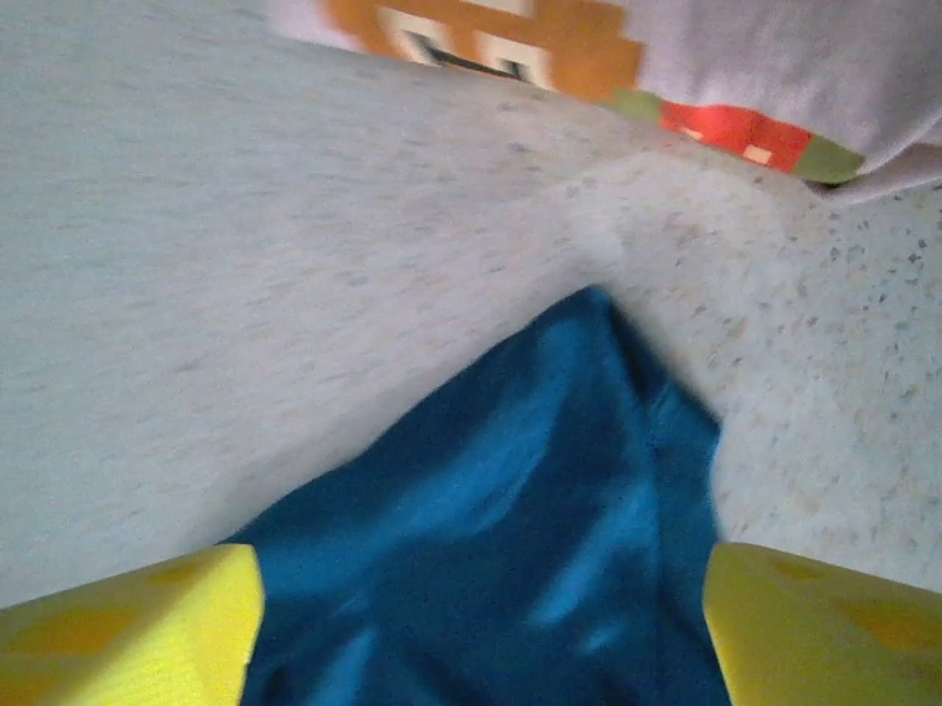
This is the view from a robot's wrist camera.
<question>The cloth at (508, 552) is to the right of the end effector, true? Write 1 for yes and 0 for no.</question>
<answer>1</answer>
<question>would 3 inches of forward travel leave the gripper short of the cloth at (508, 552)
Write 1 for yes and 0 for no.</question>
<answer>1</answer>
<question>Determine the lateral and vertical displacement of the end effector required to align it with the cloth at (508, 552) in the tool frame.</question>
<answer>right 0.5 inches, down 3.9 inches</answer>
